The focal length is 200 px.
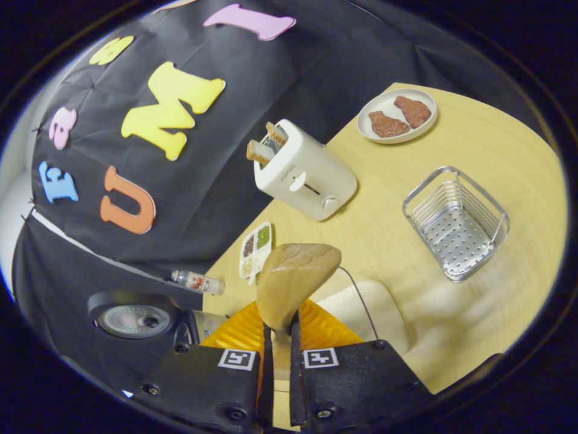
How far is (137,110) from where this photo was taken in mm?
416

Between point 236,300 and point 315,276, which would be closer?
point 315,276

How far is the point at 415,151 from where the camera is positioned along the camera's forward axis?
10.55 inches

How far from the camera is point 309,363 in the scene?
5.6 cm

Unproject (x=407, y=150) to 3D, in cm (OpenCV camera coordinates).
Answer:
(21.6, -13.7, 28.4)

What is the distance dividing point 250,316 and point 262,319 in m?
0.011

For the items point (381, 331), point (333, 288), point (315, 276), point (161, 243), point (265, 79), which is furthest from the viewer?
point (161, 243)

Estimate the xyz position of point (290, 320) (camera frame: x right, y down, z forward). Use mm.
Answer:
(2, 68, 98)

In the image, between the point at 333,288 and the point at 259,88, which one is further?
the point at 259,88

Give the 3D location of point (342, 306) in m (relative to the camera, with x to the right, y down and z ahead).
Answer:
(0.080, 0.147, 0.249)

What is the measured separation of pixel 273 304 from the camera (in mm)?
91

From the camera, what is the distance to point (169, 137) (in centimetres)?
51.4

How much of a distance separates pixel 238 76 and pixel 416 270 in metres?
0.673

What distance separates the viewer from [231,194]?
67.2 cm

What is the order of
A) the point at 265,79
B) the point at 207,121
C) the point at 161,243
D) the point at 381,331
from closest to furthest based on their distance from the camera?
the point at 381,331, the point at 265,79, the point at 207,121, the point at 161,243

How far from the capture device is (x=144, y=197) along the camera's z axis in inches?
23.94

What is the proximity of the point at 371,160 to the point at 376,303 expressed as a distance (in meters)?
0.293

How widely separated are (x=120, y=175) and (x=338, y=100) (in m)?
0.853

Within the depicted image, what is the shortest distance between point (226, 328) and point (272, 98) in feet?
2.022

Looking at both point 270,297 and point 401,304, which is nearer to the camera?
point 270,297

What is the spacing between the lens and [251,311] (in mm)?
110

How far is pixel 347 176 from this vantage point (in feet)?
1.081

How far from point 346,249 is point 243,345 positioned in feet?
0.889
